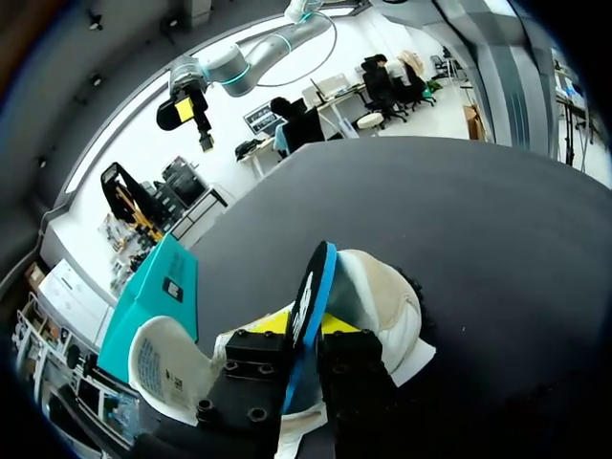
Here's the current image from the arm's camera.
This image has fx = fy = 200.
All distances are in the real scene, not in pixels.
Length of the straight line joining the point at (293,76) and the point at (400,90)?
approx. 1.86 meters
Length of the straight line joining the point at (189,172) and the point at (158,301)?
approx. 2.44 meters
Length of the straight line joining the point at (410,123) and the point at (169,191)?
approx. 3.51 meters
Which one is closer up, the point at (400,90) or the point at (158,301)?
the point at (158,301)
